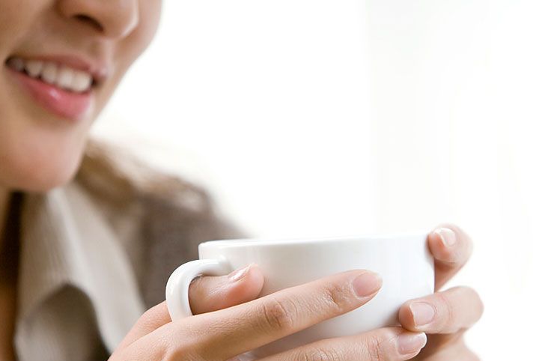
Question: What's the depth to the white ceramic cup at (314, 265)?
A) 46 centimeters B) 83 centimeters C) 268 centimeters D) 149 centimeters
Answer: A) 46 centimeters

